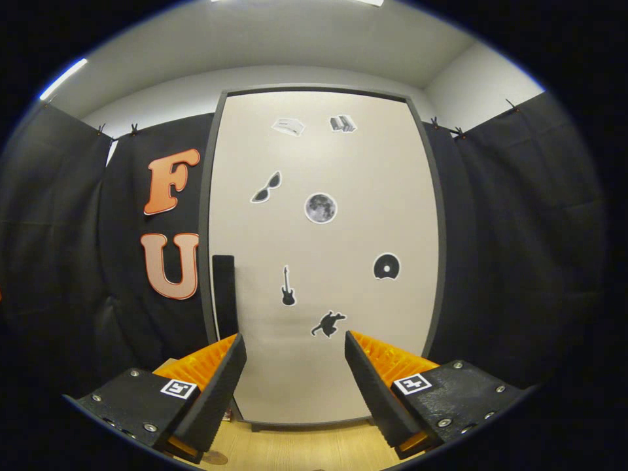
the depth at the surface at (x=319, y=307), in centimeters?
approximately 29.4 cm
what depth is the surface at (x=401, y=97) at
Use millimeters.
approximately 339 mm
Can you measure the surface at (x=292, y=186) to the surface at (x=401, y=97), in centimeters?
approximately 35.0 cm
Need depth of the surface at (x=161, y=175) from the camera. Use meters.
approximately 0.741 m
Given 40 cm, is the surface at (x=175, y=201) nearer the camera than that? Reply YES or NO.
NO
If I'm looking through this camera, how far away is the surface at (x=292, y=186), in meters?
approximately 0.303 m
